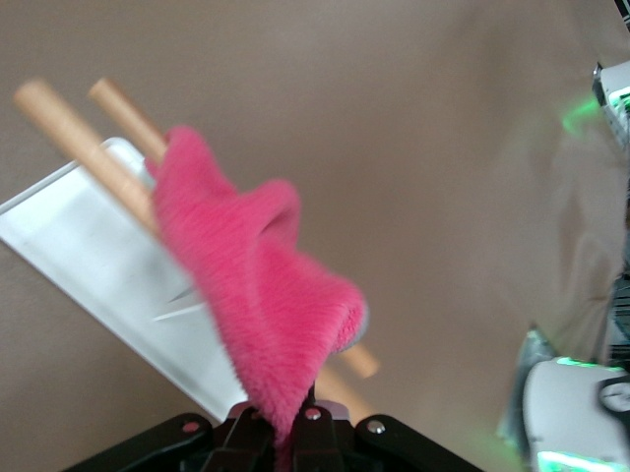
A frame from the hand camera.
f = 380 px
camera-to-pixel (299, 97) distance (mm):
419
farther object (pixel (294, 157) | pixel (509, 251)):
pixel (509, 251)
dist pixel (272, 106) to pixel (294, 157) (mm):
58
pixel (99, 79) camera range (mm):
301
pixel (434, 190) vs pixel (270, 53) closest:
pixel (270, 53)
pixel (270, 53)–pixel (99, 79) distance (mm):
178
